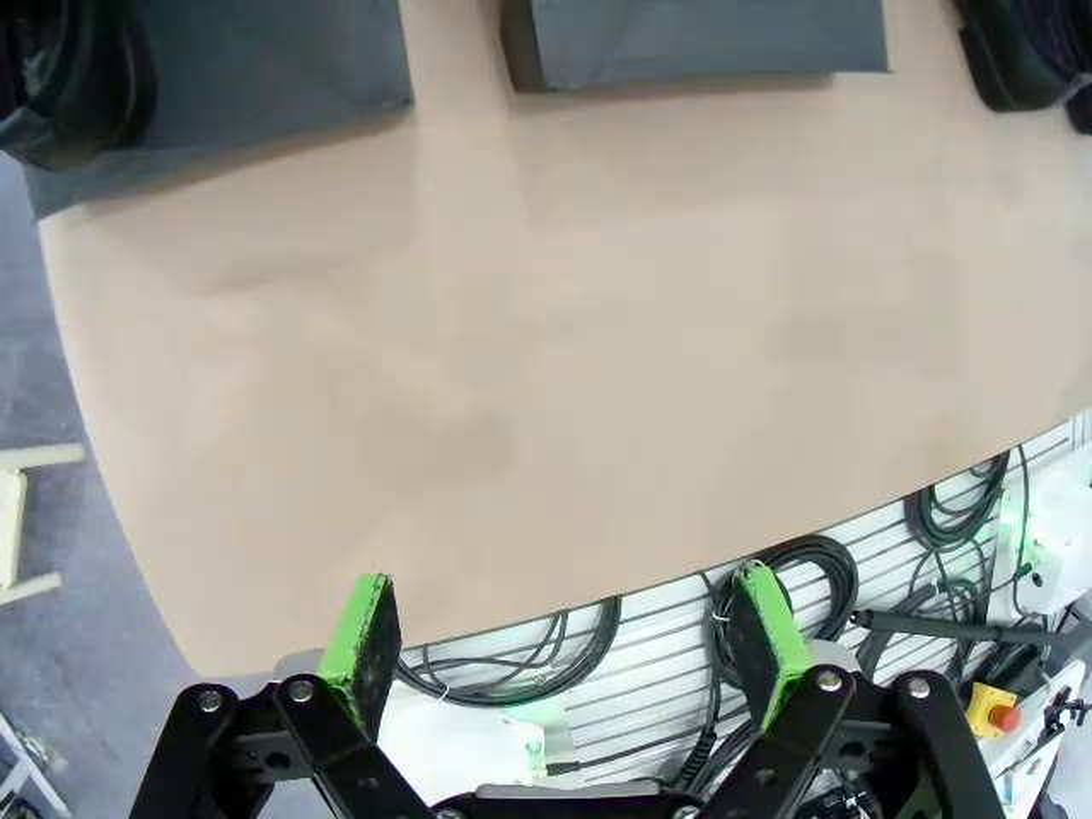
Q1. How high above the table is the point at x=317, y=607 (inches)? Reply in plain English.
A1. The point at x=317, y=607 is 0.0 in above the table.

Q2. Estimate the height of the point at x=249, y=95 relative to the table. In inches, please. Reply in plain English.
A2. The point at x=249, y=95 is 2.6 in above the table.

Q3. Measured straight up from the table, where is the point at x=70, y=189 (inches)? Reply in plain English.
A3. Relative to the table, the height of the point at x=70, y=189 is 2.6 in.

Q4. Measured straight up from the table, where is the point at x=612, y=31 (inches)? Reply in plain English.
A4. Relative to the table, the height of the point at x=612, y=31 is 2.6 in.

